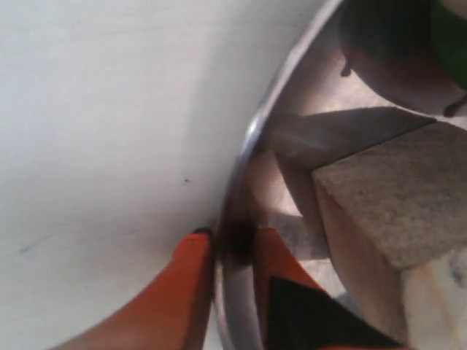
Q: Which way should the end effector shift to line up with the wooden cube at pixel column 394, row 197, left or right?
A: right
Q: In the gripper frame, how far must I translate up or down so I'm aligned with the wooden cube at pixel column 394, row 197 (mm)? Don't use digits.
A: thirty-two millimetres up
